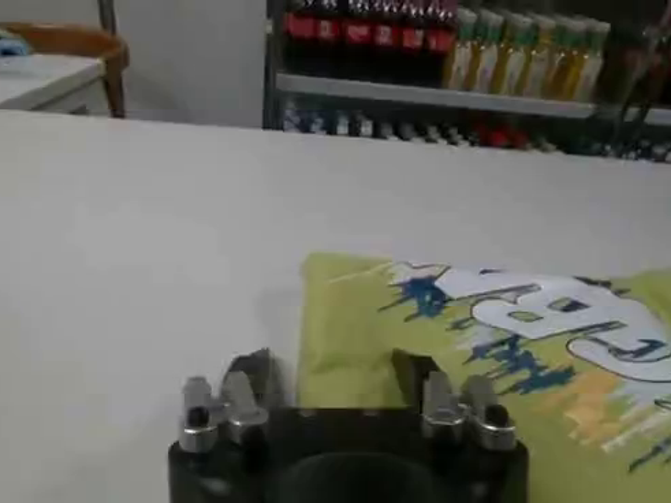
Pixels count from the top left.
Where along the depth axis is the surface at x=130, y=398, counting from the camera? A rough figure will do.
roughly 8 inches
Depth reading at the surface at x=641, y=237? A rough figure will do.
roughly 17 inches
How far does the surface at x=638, y=295 lie from the point of view of this shot? A rough figure will do.
roughly 13 inches
Depth estimate for the surface at x=634, y=250, please. A rough figure will do.
roughly 16 inches
What's the z-distance of the surface at x=161, y=163 from the camera? A rough figure will do.
roughly 17 inches
